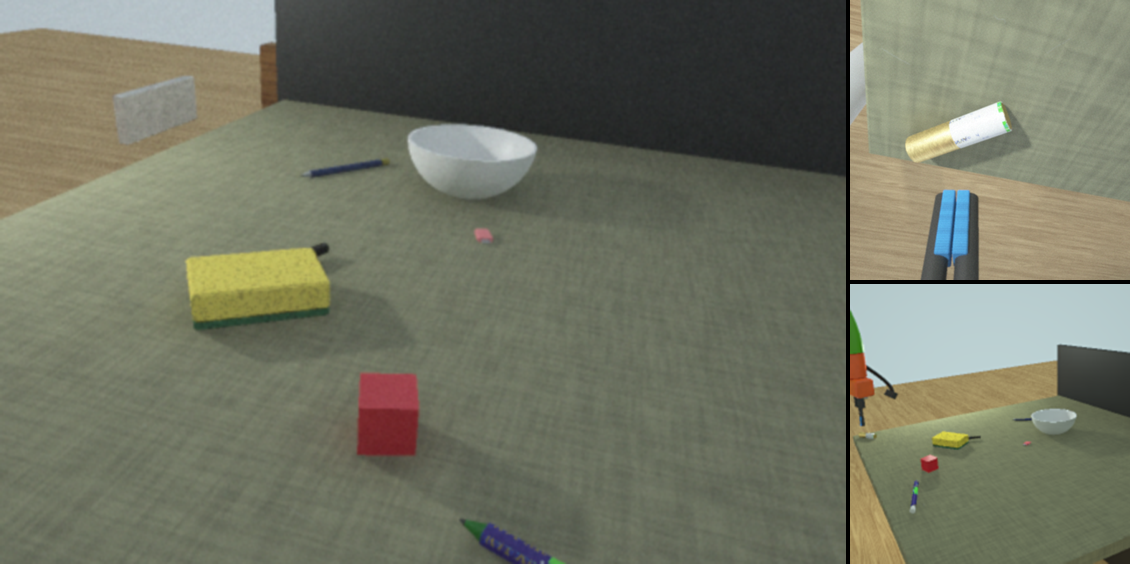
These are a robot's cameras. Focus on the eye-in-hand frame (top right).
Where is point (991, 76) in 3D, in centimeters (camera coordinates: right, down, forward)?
(0.1, -3.6, 13.3)

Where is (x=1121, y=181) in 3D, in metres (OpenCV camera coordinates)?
(0.103, 0.033, 0.192)

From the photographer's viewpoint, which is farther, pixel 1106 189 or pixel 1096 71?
pixel 1106 189

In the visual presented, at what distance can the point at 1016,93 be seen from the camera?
140 millimetres

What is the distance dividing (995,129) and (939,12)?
0.212 ft

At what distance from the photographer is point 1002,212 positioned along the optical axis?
1.368m

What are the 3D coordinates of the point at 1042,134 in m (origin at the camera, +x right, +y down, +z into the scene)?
(0.035, -0.004, 0.160)

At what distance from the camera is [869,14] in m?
0.111

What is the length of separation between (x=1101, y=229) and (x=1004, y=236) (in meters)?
0.595

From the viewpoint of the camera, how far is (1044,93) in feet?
0.460

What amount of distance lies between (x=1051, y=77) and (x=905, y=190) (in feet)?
4.060

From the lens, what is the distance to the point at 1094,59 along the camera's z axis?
12.8cm

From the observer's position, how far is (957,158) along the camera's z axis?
0.172 m

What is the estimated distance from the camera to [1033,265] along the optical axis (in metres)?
1.822

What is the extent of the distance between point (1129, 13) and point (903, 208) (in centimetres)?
141.8

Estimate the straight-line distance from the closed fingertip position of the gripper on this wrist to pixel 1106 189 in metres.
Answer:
0.135

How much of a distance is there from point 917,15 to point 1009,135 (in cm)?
8.8

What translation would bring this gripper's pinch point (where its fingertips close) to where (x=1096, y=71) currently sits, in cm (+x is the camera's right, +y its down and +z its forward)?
(7.5, -6.7, 1.0)

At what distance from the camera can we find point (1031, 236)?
5.088ft

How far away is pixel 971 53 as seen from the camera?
124 mm
